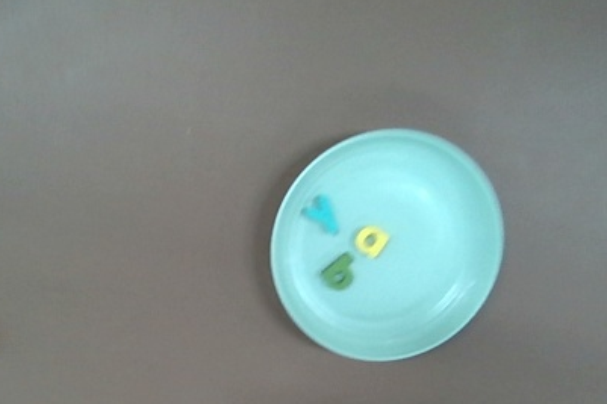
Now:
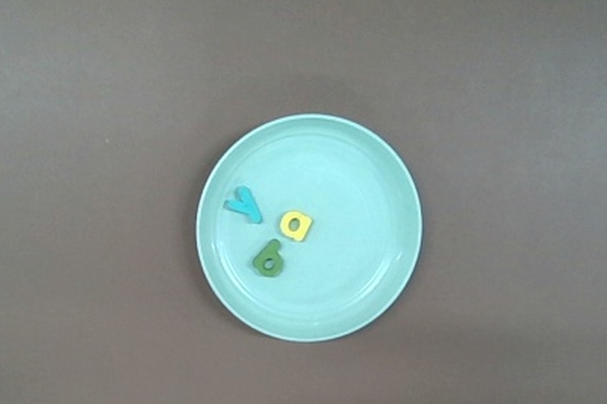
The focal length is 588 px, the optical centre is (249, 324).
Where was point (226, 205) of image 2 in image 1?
[303, 212]
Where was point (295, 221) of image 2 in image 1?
[372, 237]
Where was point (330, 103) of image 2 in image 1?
[424, 121]
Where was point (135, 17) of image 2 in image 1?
[236, 6]
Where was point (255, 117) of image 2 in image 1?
[344, 125]
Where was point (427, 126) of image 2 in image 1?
[518, 156]
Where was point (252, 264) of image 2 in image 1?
[321, 274]
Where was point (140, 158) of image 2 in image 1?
[220, 153]
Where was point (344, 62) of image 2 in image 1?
[444, 80]
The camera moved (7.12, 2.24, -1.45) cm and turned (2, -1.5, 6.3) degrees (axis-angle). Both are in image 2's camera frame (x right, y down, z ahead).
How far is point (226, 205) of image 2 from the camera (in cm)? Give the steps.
Same point in image 1: (303, 212)
Lens distortion: small
With the camera's turn undone = (303, 212) rotated by (-2, 1.5, -6.3) degrees = (307, 227)
Parallax in x = 307 - 226 = 81 px
Pixels from centre = 307 - 249 = 58 px
Depth = (focal length × move right - pixels from centre × move ahead) / parallax = (588 × 7.12 - 58 × (-1.45)) / 81 = (4186.56 - (-84.1)) / 81 = 4270.66 / 81 = 52.7 cm
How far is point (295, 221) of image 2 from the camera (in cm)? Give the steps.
Same point in image 1: (372, 237)
Lens distortion: small
With the camera's turn undone = (372, 237) rotated by (-2, 1.5, -6.3) degrees = (378, 244)
Parallax in x = 378 - 295 = 83 px
Pixels from centre = 378 - 249 = 129 px
Depth = (focal length × move right - pixels from centre × move ahead) / parallax = (588 × 7.12 - 129 × (-1.45)) / 83 = (4186.56 - (-187.05)) / 83 = 4373.61 / 83 = 52.7 cm
